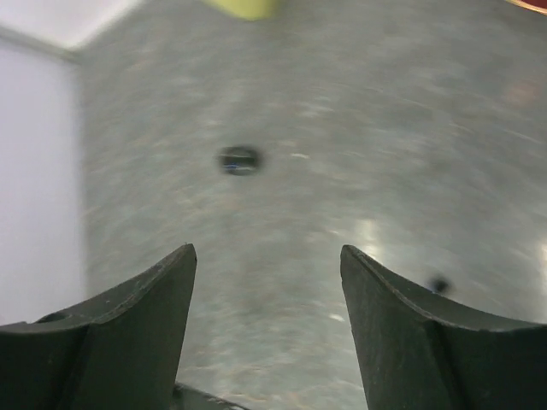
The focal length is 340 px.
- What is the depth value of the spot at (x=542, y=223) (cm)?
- That's 28.4 centimetres.
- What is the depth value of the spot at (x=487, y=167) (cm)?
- That's 30.7 centimetres.
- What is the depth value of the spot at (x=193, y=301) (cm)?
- That's 54.9 centimetres.
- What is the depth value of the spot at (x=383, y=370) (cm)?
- That's 9.3 centimetres.
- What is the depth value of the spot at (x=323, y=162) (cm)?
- That's 40.7 centimetres.
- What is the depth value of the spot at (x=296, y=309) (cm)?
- That's 43.1 centimetres.
